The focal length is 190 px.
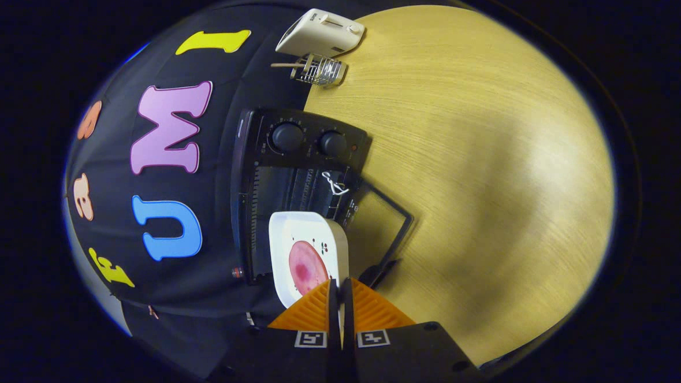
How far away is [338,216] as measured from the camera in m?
0.313

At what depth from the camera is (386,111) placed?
270 mm

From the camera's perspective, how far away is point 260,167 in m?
0.216

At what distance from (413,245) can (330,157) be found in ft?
0.606

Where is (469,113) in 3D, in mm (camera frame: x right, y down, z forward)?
(154, -112, 170)

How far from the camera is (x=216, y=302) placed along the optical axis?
0.702m

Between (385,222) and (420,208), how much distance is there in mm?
66

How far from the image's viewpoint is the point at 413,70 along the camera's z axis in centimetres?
21.6

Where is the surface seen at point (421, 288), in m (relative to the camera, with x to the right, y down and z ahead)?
(0.123, 0.165, 0.230)

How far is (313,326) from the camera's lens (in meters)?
0.072

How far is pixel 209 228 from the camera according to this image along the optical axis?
61.7 cm

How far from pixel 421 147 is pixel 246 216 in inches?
10.15

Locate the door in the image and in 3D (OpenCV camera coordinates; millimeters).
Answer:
[386, 225], at (72, 60, 283)

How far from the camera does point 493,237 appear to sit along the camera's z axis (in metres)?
0.157

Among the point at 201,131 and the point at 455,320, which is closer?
the point at 455,320

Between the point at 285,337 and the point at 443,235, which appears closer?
the point at 285,337

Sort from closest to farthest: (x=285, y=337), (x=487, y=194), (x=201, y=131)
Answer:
(x=285, y=337) → (x=487, y=194) → (x=201, y=131)

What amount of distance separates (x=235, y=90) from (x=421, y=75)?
56.7 cm

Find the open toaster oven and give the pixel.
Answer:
[291, 185]
